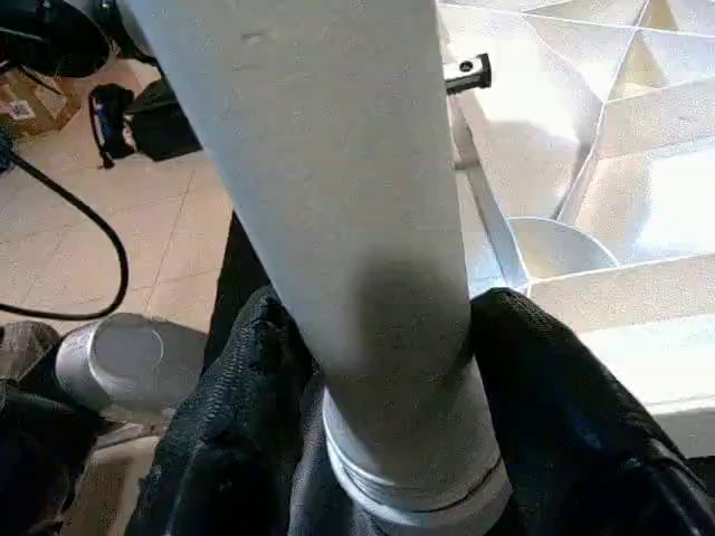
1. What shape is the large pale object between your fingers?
It is a long, rounded cylinder.
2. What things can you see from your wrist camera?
Black gripper fingers, pale cylinders, a white divided structure, a black cable, a black bag-like item, a cardboard box and a tiled floor.
3. Which is at less depth: the spot at pixel column 332, row 180 or the spot at pixel column 455, row 504?
the spot at pixel column 332, row 180
4. Looking at this photo, what's the depth of the spot at pixel column 313, row 87?
2 in
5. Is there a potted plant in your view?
No, there is no potted plant in view.
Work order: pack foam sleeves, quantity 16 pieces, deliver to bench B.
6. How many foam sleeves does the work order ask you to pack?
The work order asks for 16 pieces.
